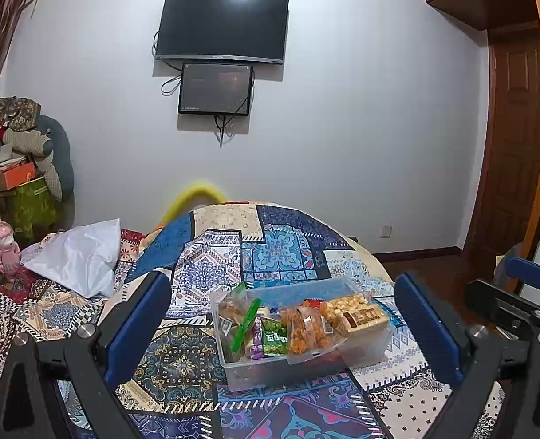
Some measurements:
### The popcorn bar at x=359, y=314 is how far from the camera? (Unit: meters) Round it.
0.35 m

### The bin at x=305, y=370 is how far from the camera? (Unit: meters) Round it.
0.34 m

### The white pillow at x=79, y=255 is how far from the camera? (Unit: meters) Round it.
0.81 m

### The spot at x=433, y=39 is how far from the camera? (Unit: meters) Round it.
1.38 m

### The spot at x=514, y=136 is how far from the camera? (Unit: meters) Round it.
1.31 m

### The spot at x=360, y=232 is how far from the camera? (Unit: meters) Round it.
1.83 m

